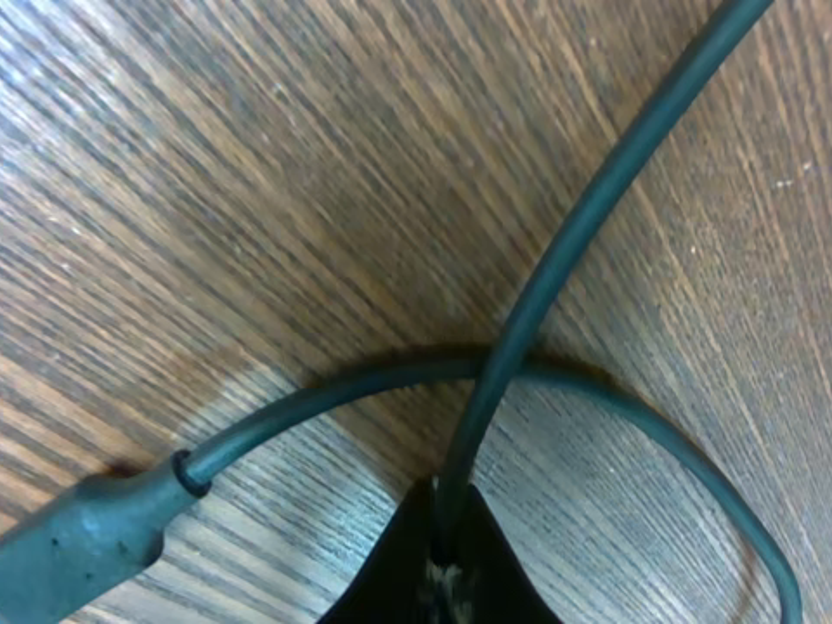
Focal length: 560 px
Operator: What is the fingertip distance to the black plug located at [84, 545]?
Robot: 2 inches
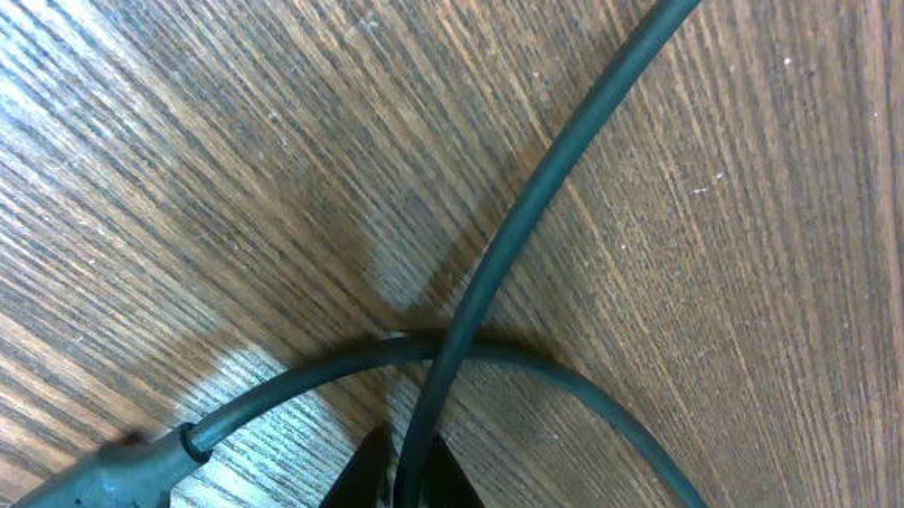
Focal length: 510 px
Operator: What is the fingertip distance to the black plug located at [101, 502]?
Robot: 2 inches
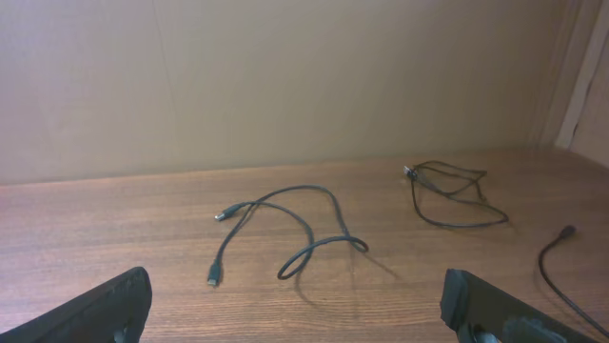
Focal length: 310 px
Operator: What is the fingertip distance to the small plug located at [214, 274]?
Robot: 12 inches
